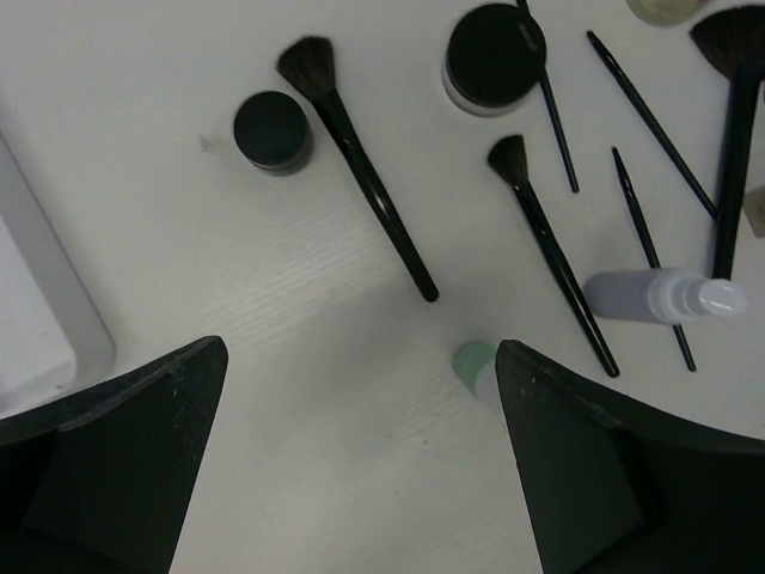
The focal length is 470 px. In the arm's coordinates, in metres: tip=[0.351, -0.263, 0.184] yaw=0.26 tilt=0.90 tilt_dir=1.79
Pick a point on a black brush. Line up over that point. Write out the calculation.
Black brush: pixel (306, 62)
Spot straight below the gripper: (357, 325)
Error right in the picture: about -0.033 m
Error up in the picture: about 0.168 m
Picture right, in the arm's axes = (cos(yaw), sin(yaw)) = (cos(0.26), sin(0.26)) = (0.966, 0.257)
Picture up, in the arm's axes = (-sin(yaw), cos(yaw)) = (-0.257, 0.966)
Move = error right * picture right + error up * picture up = -0.033 * (0.966, 0.257) + 0.168 * (-0.257, 0.966) = (-0.075, 0.154) m
Target = tip + move = (0.351, -0.263) + (-0.075, 0.154) = (0.276, -0.109) m
Distance to move = sqrt((-0.075)^2 + 0.154^2) = 0.171 m
Already lined up (within 0.02 m)? 0.171 >= 0.02, so no
